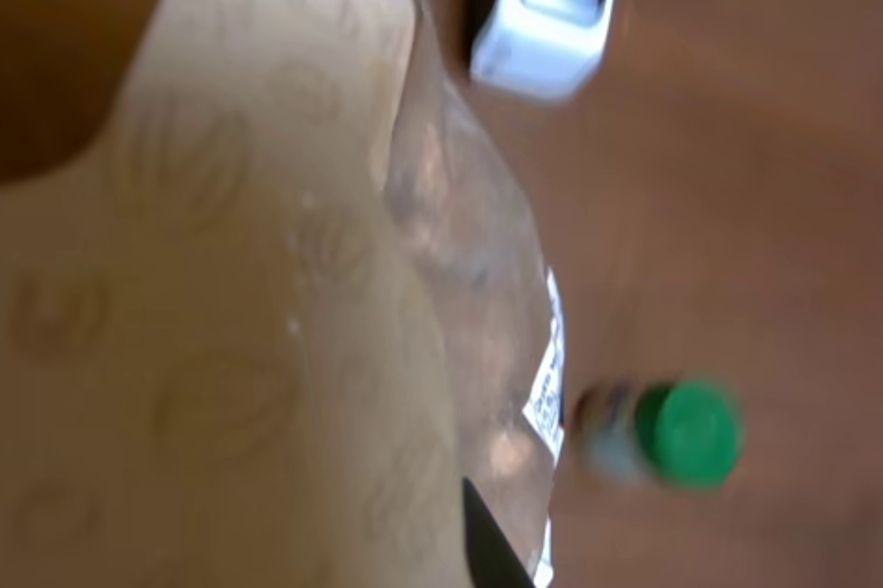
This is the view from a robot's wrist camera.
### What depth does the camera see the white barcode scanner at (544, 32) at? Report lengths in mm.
415

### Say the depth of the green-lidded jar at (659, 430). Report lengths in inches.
14.2

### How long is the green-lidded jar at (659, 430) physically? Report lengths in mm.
103

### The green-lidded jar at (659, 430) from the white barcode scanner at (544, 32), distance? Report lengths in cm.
27.2

